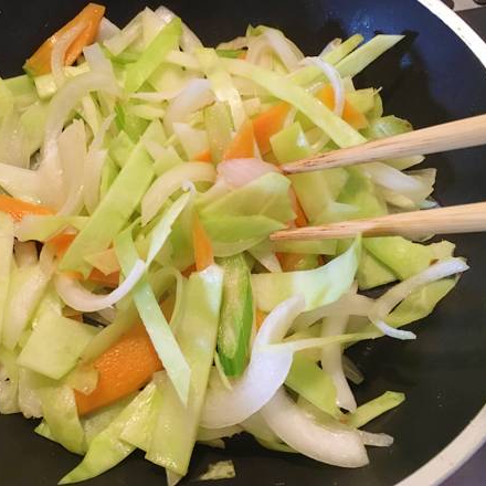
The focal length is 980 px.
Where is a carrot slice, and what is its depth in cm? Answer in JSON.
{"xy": [122, 370], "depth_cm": 37.7}
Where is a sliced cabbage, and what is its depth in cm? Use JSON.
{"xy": [199, 365], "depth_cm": 36.8}
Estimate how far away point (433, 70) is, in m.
0.431
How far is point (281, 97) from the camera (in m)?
0.407
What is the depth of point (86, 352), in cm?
37.9
